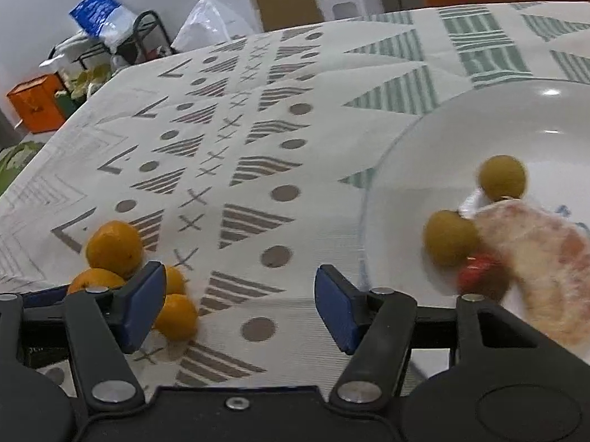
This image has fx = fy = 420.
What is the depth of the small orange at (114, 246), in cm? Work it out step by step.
Real span ≈ 3.6 cm
Edges: (90, 238), (142, 256)
Span in pixels = √((142 - 90)² + (256 - 238)²) = 55 px
Depth = focal length · real span / span in pixels = 420 · 3.6 / 55 = 27.5 cm
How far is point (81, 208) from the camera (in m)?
0.339
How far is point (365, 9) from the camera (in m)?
1.516
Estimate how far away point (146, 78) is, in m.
0.520
